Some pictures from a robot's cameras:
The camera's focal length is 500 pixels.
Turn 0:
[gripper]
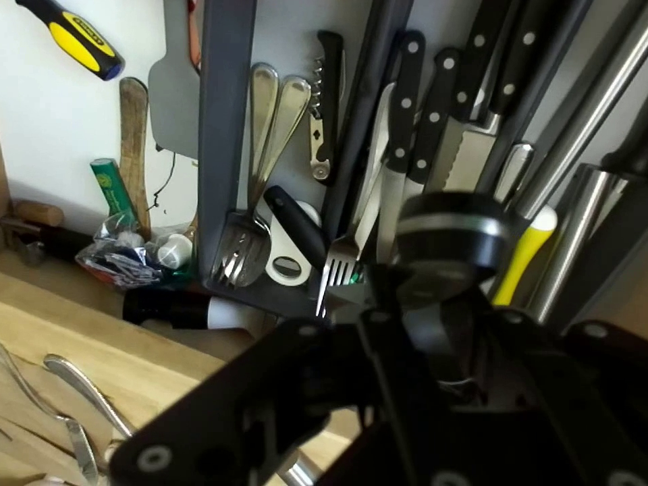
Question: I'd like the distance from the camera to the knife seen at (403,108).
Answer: 368 mm.

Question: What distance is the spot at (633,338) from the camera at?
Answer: 118 mm.

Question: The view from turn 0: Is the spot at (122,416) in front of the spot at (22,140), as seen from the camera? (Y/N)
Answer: Y.

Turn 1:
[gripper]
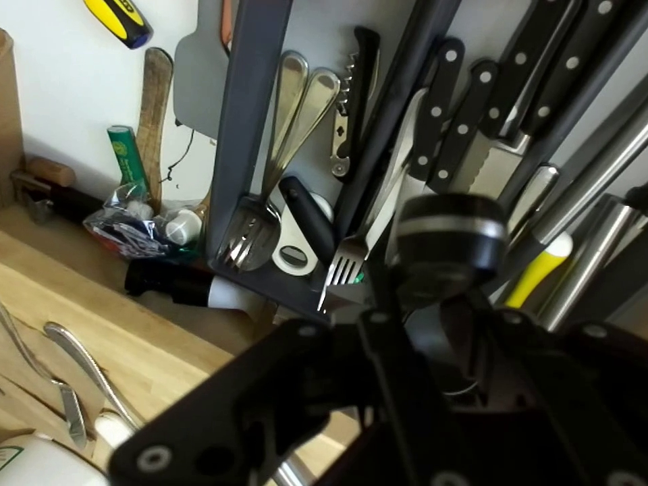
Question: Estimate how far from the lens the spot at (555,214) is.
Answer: 351 mm.

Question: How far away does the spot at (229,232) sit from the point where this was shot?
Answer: 478 mm.

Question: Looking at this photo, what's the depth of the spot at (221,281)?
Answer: 534 mm.

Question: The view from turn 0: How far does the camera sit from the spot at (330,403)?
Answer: 122 mm.

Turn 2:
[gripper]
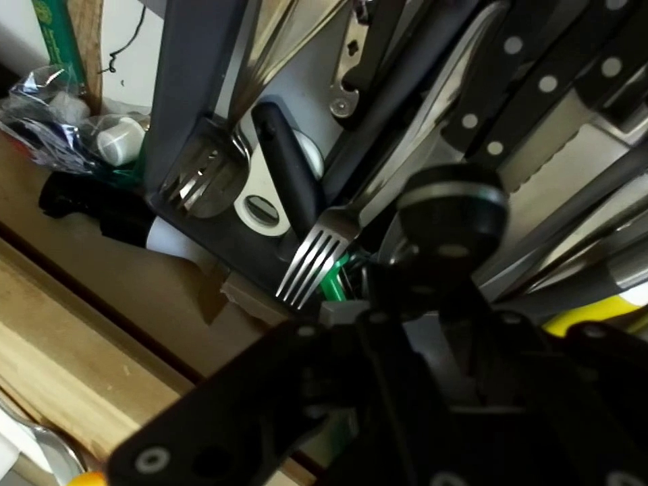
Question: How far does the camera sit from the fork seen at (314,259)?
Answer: 325 mm.

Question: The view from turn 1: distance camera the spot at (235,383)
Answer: 100 mm.

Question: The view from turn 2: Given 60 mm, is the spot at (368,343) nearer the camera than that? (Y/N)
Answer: N.

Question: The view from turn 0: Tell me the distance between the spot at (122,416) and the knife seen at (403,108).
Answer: 332 mm.

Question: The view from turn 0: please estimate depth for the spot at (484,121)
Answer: 358 mm.

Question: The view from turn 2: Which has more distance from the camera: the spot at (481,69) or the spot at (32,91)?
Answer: The spot at (32,91).

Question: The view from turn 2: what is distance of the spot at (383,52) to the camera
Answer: 247 mm.

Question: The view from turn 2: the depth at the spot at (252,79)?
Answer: 292 mm.

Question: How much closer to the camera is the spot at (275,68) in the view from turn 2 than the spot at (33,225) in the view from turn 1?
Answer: 293 mm.

